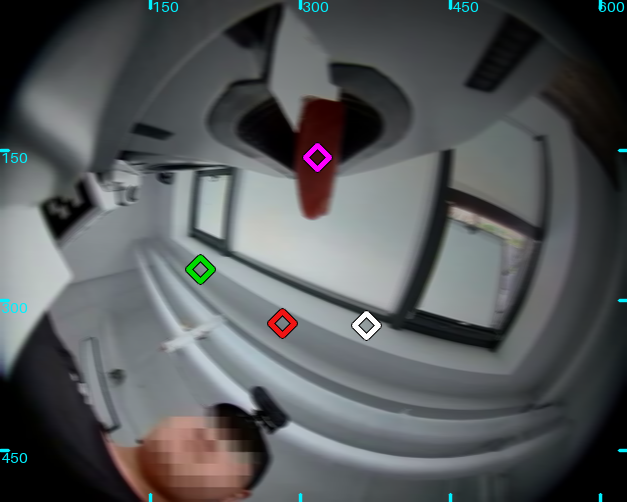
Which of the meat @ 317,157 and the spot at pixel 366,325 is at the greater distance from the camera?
The spot at pixel 366,325
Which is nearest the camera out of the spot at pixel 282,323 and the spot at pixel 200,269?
The spot at pixel 282,323
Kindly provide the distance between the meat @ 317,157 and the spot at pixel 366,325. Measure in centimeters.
Approximately 98 cm
